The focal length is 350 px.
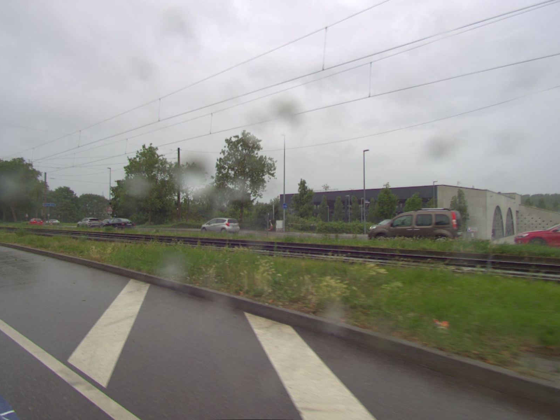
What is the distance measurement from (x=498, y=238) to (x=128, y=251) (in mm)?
11744

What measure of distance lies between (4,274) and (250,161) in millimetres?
31343

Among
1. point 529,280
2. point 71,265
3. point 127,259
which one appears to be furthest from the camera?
point 71,265

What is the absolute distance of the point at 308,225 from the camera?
133ft

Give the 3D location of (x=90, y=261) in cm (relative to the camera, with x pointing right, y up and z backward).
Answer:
(-541, -144, -962)

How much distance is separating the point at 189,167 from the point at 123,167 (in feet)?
49.2

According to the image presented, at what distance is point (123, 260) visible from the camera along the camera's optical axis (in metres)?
8.91

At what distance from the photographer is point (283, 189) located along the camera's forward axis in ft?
123

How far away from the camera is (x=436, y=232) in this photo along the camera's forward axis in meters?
16.2

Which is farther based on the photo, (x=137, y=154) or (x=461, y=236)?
(x=137, y=154)

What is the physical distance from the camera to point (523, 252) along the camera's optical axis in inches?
442

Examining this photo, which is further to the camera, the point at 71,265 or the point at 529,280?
the point at 71,265

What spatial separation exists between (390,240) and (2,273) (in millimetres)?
13001

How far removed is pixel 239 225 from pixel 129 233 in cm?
891

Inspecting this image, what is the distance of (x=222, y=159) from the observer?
138 ft

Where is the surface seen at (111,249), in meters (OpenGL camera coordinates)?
(-5.62, -1.26, -11.28)

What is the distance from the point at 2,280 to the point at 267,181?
34206 millimetres

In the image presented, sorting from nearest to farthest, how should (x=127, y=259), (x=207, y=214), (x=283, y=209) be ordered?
(x=127, y=259), (x=283, y=209), (x=207, y=214)

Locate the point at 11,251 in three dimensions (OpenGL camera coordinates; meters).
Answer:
(-11.37, -1.71, -14.02)

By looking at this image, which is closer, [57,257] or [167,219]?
[57,257]

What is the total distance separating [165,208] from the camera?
56461 millimetres

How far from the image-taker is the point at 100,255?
10.0 meters

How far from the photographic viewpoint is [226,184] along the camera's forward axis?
41651 mm
